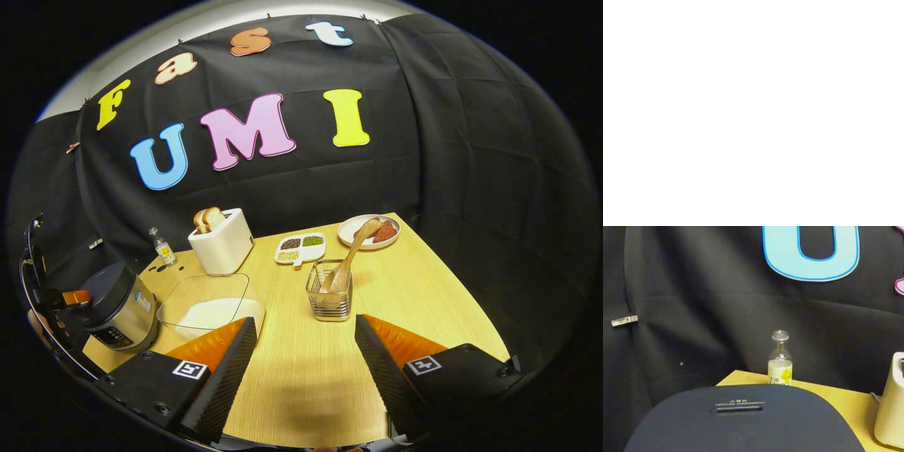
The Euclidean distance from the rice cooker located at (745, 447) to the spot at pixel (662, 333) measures twenty-nine inches.
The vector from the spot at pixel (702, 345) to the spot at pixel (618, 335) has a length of thirteen inches.
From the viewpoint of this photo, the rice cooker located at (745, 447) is seven inches away.
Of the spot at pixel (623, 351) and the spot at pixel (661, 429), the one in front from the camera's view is the spot at pixel (661, 429).
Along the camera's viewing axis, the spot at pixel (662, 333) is thirty-three inches out.
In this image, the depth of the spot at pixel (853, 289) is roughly twenty-six inches.
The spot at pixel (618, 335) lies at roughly thirty-two inches from the camera.
